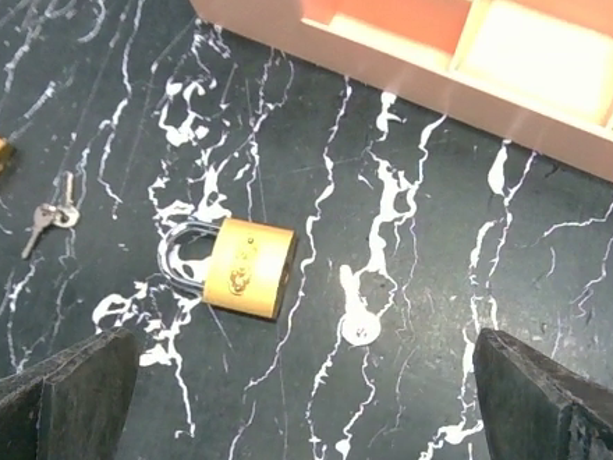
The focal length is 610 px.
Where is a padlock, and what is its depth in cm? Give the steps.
Location: (252, 254)
Edge pixels: (213, 304), (234, 219)
Size in the image = √((234 - 213)² + (304 - 219)²) = 88 px
True size ≈ 4.6 cm
Depth = focal length × true size / size in the image = 610 × 4.6 / 88 = 31.9 cm
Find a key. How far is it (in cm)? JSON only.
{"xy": [43, 215], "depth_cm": 35.1}
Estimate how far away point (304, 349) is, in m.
0.321
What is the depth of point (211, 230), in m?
0.333
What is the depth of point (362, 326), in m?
0.320
